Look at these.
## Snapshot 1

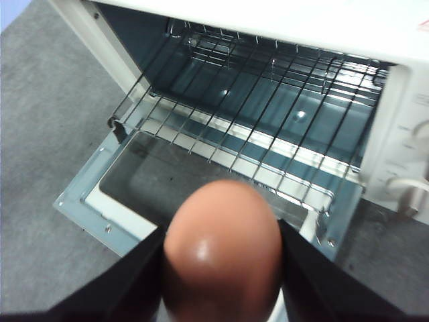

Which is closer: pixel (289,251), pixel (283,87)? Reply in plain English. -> Pixel (289,251) is closest.
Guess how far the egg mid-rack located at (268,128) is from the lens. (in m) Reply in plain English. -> 0.357 m from the camera.
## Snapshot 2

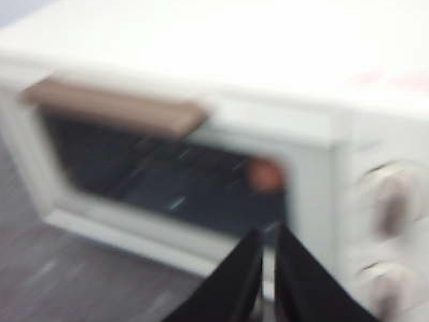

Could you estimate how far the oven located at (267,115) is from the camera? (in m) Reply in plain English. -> Looks like 0.265 m.
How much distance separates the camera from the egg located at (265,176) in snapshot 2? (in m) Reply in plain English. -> The depth is 0.309 m.
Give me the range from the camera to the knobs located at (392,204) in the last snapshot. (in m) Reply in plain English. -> Maybe 0.233 m.
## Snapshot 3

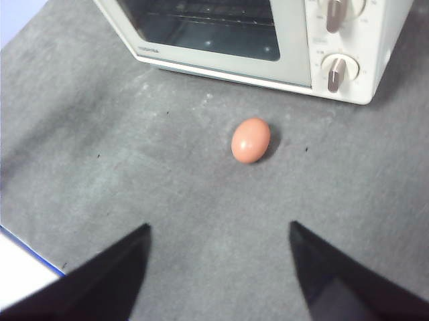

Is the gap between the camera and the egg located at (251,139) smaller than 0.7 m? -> yes
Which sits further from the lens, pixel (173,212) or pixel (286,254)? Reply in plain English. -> pixel (173,212)
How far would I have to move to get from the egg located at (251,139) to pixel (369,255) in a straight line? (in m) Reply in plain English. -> They're about 0.165 m apart.
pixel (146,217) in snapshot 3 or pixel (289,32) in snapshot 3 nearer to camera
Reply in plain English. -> Pixel (289,32) in snapshot 3 sits closer.
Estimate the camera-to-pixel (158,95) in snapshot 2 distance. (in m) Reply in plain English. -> Estimated at 0.300 m.
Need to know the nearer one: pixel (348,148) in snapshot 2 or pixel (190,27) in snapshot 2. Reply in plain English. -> Pixel (348,148) in snapshot 2 sits closer.
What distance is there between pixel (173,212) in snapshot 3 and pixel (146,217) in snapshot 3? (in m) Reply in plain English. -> Roughly 0.036 m.
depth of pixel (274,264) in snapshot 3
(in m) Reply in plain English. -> It's 0.306 m away.
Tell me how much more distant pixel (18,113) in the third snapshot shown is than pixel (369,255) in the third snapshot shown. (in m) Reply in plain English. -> Close to 0.297 m.
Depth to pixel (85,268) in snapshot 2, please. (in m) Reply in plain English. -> The depth is 0.466 m.
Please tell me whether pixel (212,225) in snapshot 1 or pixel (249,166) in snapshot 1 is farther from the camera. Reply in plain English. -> That would be pixel (249,166) in snapshot 1.
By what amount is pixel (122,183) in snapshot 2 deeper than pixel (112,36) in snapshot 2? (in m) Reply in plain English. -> Pixel (122,183) in snapshot 2 is farther by 0.165 m.
